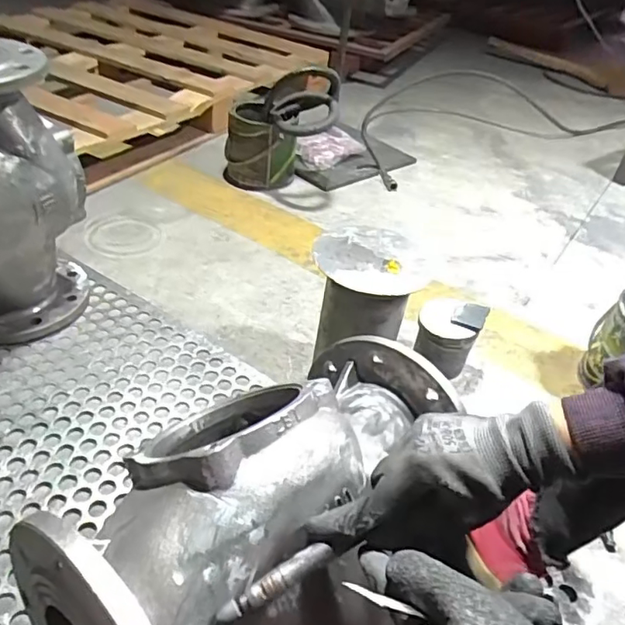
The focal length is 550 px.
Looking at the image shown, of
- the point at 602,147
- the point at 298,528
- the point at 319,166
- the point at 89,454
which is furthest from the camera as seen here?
the point at 602,147

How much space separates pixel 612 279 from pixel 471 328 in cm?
53.6

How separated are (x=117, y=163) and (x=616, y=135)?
4.888ft

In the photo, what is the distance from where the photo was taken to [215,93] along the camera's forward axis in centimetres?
138.9

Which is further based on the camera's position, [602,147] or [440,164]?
[602,147]

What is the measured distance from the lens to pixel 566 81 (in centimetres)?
205.3

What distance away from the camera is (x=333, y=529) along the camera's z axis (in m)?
0.37

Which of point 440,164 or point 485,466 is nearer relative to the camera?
point 485,466

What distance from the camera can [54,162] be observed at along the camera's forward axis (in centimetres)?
73.4

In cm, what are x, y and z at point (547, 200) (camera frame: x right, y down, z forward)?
(58.6, -28.0, 137.0)

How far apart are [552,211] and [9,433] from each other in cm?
122.5

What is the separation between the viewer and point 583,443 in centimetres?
34.3

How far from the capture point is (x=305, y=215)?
1204 mm

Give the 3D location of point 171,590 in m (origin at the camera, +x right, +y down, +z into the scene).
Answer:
(-0.091, 0.180, 0.354)

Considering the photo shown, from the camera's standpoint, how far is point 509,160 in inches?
60.94

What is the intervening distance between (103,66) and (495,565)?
1484 mm

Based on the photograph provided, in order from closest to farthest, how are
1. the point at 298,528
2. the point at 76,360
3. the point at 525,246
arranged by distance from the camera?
the point at 298,528 < the point at 76,360 < the point at 525,246

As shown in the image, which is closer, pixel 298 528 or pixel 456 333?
pixel 298 528

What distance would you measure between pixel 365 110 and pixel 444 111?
308mm

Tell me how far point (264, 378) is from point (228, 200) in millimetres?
520

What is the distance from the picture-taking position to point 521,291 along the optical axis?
1.06 m

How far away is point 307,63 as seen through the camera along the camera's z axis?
164.5 centimetres

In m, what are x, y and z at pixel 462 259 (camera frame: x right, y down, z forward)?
(0.308, -0.109, 1.124)
